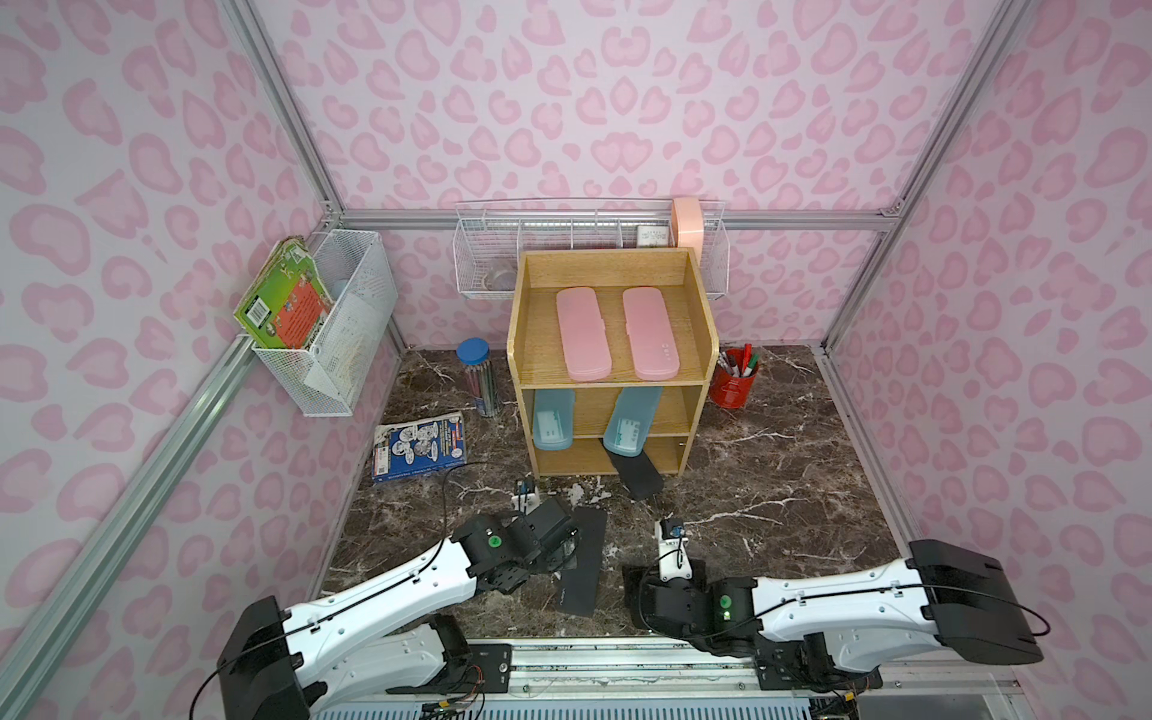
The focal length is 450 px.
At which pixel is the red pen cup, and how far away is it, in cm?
(732, 377), 103.3 cm
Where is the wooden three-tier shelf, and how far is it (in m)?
(613, 354), 0.777 m
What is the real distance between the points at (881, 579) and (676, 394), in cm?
49.7
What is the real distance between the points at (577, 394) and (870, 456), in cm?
70.2
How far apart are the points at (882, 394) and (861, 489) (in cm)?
26.3
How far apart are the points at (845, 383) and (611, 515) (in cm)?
75.6
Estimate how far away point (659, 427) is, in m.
0.86
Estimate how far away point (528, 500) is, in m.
0.72
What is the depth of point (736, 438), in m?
1.04
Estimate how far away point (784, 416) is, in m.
1.09
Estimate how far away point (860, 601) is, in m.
0.47
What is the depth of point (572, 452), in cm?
100.0
